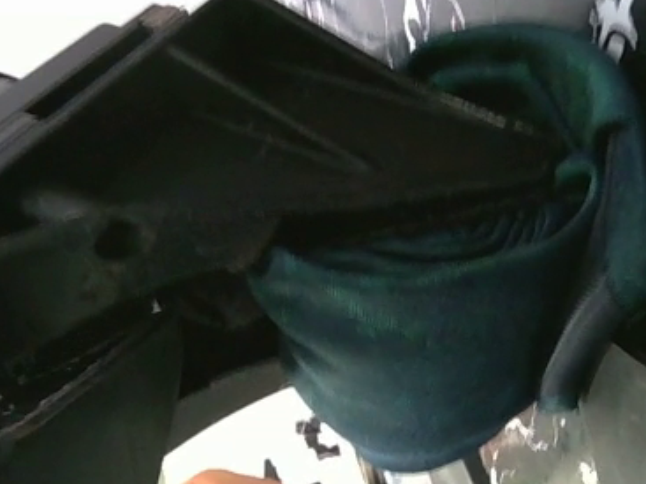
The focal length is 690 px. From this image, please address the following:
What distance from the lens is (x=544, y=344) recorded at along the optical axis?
119 mm

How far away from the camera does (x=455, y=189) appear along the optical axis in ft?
0.397

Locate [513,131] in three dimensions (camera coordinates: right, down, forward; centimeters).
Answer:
(3.6, -2.1, 12.8)

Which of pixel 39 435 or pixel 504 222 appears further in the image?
pixel 504 222

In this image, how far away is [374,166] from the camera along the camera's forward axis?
125mm

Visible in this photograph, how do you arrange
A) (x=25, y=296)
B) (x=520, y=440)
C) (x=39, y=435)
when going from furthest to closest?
1. (x=520, y=440)
2. (x=25, y=296)
3. (x=39, y=435)

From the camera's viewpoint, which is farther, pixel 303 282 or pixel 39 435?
pixel 303 282

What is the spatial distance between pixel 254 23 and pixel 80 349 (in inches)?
2.85

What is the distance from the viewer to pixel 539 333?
0.382 feet

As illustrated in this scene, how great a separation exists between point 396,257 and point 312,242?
0.052 ft

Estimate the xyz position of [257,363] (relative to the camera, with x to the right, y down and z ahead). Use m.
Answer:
(-0.014, 0.027, 0.154)

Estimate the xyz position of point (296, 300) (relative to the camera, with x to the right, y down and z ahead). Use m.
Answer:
(-0.004, 0.010, 0.120)

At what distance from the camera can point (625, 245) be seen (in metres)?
0.102

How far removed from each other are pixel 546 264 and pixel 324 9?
285 millimetres

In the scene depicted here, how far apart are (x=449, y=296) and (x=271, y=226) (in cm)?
3.3

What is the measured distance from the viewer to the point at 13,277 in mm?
109

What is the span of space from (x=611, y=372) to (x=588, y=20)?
63mm

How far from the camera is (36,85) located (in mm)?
137

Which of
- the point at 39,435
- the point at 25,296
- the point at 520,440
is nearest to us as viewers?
the point at 39,435

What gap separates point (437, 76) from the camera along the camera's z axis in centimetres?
14.2

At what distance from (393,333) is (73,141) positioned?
0.066 meters

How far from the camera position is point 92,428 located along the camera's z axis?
0.349 ft
